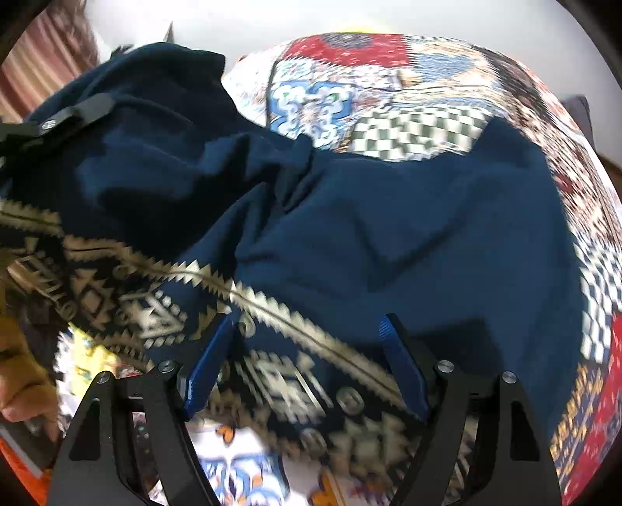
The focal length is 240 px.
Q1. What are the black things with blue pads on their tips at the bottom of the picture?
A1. Robot gripper jaws

Q2. How much further from the lens than the surface at (153, 424) is the surface at (302, 86) in m? Number only.
A2. 0.258

Q3. Say how far the point seen at (408, 129) is from the surface at (153, 424). Answer in m. Number only.
A3. 0.305

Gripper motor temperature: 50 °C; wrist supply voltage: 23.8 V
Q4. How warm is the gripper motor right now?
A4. The gripper motor is at 50 °C.

Q5. What distance is there between the surface at (206, 338) and the surface at (267, 65) in m? Number only.
A5. 0.439

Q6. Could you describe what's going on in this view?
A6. A dark navy piece of fabric with a gold geometric border is spread over a colourful patchwork-print surface. Black gripper jaws with blue pads reach in from the bottom, and part of another black gripper shows at the left. Part of a person's hand is also visible at the left edge.

Q7. Distance of the point seen at (408, 129) from the lens in m? Number only.
A7. 0.220

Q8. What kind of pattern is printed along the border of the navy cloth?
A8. It has a gold geometric pattern with zigzag edges, triangles and small round motifs.

